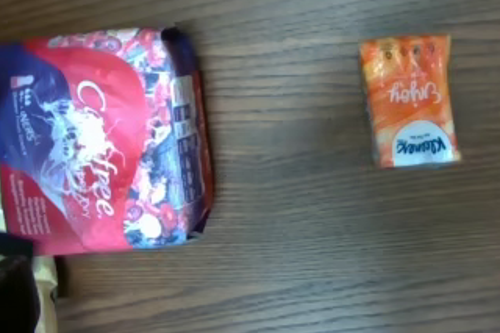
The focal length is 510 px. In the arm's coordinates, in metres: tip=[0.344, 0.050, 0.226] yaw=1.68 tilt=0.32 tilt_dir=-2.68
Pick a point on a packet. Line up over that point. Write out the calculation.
Packet: pixel (405, 61)
Going straight down, the gripper lands at: (322, 108)
Offset right in the picture ≈ 0.047 m
Offset up in the picture ≈ 0.032 m
Picture right, in the arm's axes = (cos(yaw), sin(yaw)) = (cos(1.68), sin(1.68)) = (-0.109, 0.994)
Picture up, in the arm's axes = (-sin(yaw), cos(yaw)) = (-0.994, -0.109)
Move = offset right × picture right + offset up × picture up = 0.047 × (-0.109, 0.994) + 0.032 × (-0.994, -0.109) = (-0.037, 0.043) m
New position = tip + move = (0.344, 0.050) + (-0.037, 0.043) = (0.307, 0.093) m
Length of the move = √((-0.037)² + 0.043²) = 0.057 m
Lined up before the move (within 0.02 m)? 0.057 ≥ 0.02, so no
